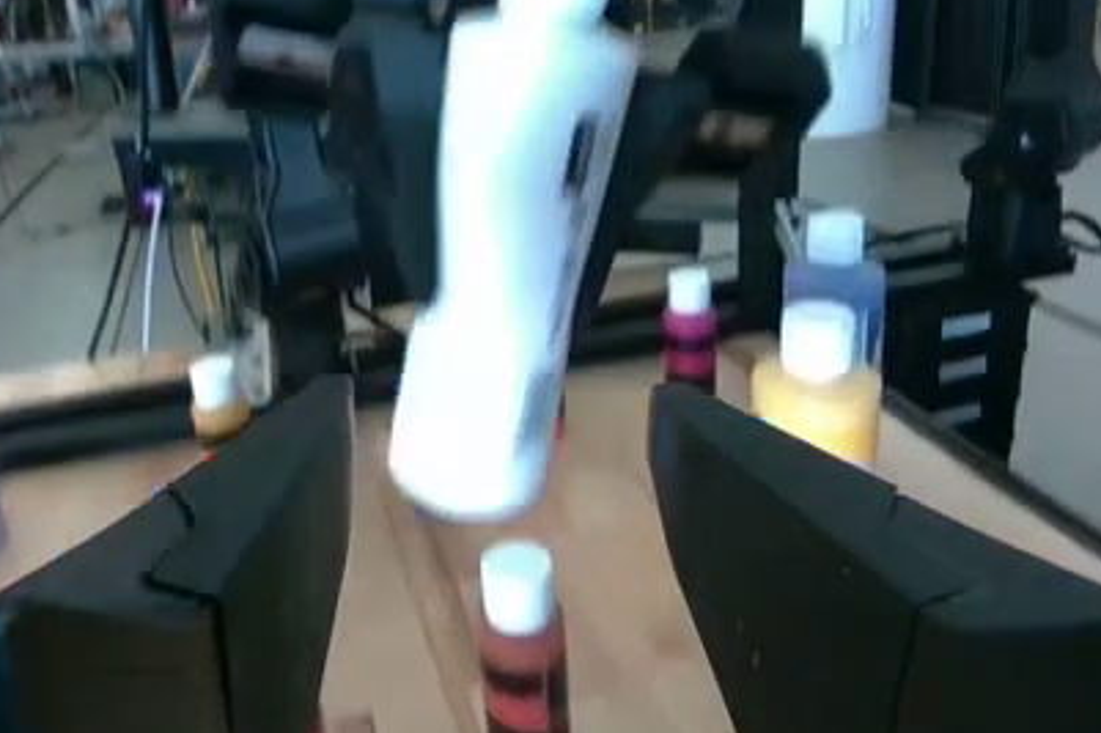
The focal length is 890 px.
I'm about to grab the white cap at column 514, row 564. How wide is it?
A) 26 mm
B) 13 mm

A

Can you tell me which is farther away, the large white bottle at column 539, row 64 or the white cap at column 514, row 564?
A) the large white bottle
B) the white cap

B

